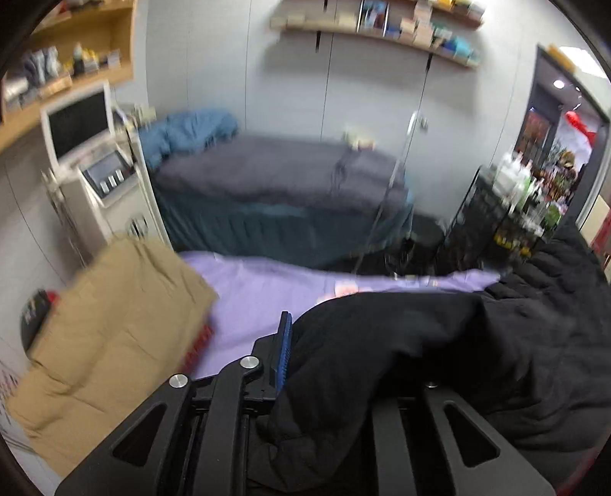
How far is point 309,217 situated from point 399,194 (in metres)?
0.434

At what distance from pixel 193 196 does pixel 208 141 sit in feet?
1.500

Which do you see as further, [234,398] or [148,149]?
[148,149]

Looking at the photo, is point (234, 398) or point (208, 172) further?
point (208, 172)

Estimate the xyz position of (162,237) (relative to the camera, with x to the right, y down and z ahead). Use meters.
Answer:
(-0.794, -0.067, 1.129)

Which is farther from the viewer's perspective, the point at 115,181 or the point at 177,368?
the point at 115,181

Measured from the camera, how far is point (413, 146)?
1.343 m

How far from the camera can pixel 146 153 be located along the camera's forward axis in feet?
3.655

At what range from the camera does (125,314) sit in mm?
330

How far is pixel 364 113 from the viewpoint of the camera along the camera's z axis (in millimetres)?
1308

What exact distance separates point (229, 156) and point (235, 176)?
0.828ft

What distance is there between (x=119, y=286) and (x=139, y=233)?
2.445ft

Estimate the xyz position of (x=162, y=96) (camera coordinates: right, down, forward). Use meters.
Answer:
(-1.373, -1.479, 1.576)

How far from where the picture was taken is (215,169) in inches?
46.44

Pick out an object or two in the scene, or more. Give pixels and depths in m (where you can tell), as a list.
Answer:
- grey-topped bed (275, 179): 1.080 m
- tan blanket (114, 336): 0.298 m
- jacket (440, 344)
- lilac-sheeted bed (275, 290): 0.630 m

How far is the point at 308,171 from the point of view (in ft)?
3.579

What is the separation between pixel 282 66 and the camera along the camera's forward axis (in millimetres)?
1229

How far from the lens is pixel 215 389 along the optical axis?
0.211ft
